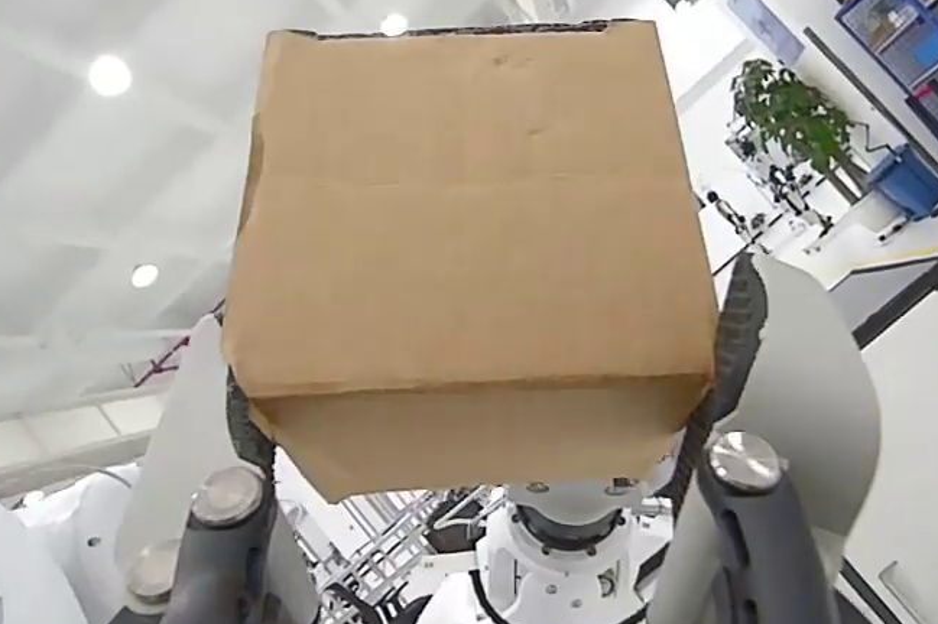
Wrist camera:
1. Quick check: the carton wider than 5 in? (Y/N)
N.
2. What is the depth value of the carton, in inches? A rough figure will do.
Around 5 in.
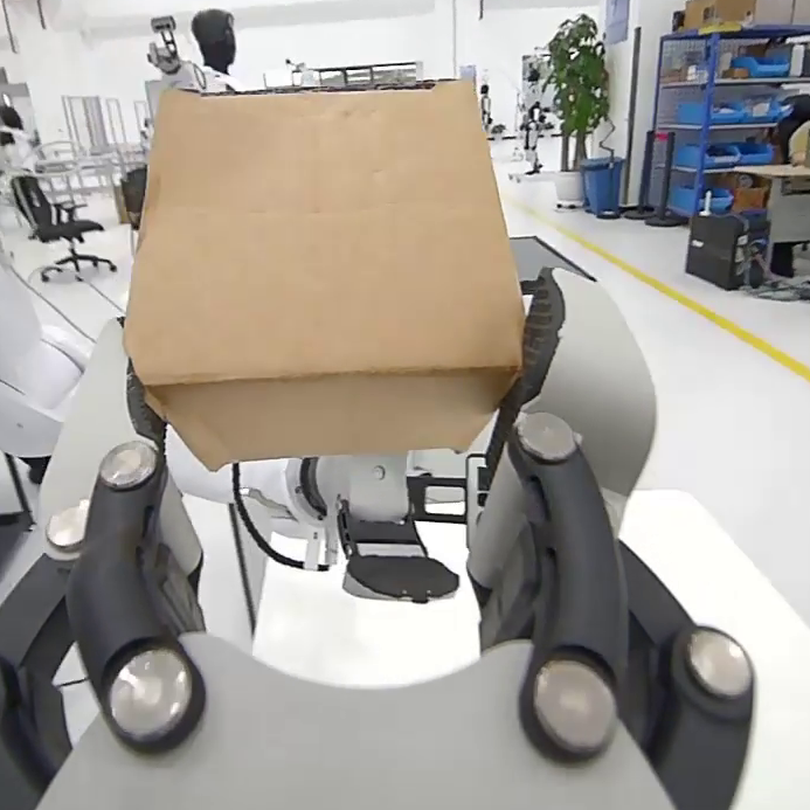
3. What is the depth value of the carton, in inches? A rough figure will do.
Around 4 in.
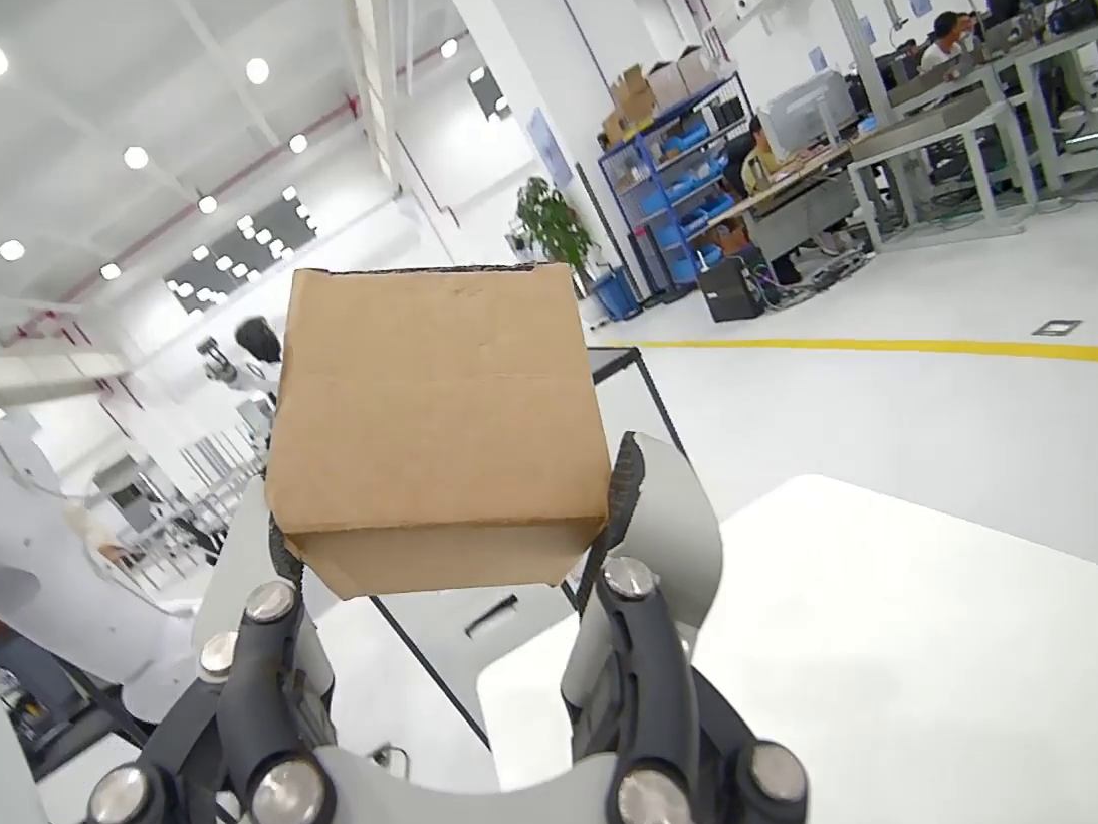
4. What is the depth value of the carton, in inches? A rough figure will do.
Around 5 in.
